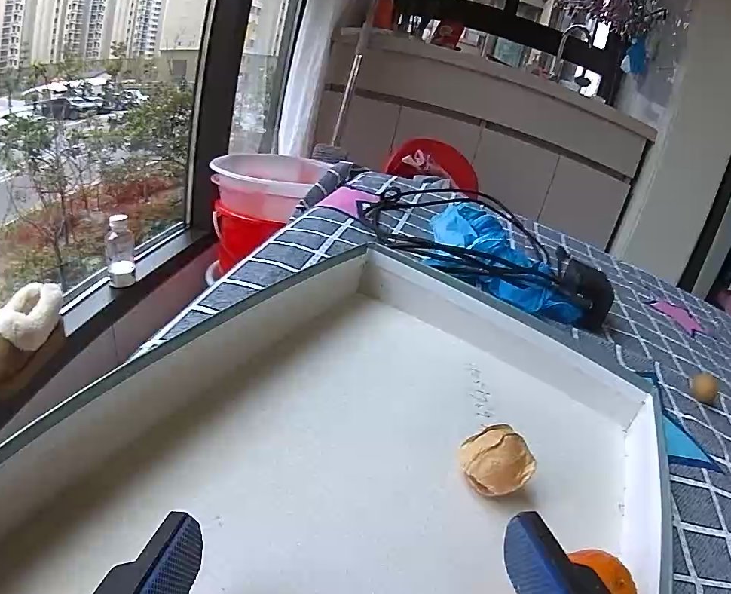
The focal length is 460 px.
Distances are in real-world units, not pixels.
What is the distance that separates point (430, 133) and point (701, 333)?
1210mm

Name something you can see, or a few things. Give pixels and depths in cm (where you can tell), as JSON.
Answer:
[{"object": "orange", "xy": [607, 571]}, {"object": "white tray", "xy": [637, 439], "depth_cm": 21.9}, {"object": "black adapter", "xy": [588, 293], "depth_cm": 35.4}, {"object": "blue bag", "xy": [483, 244], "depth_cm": 38.5}]

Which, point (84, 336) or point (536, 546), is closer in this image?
point (536, 546)

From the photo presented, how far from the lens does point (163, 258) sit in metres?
1.096

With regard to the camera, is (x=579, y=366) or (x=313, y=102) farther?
(x=313, y=102)

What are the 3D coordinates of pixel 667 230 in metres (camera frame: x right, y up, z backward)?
(1.035, 0.287, -1.362)

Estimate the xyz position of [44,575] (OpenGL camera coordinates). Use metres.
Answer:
(-0.100, -0.079, -0.098)

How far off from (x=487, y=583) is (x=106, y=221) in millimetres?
1111

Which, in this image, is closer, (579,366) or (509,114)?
(579,366)

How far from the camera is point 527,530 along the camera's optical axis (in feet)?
0.307

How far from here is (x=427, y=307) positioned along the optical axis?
0.957 ft

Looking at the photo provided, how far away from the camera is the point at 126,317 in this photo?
3.123ft

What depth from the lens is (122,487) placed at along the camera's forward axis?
0.136 m

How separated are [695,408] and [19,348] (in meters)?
0.885

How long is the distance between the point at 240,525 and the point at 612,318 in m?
0.397

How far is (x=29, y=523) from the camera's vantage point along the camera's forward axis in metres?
0.108

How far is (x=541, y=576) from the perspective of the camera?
8.0 cm

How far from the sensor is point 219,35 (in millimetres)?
1053
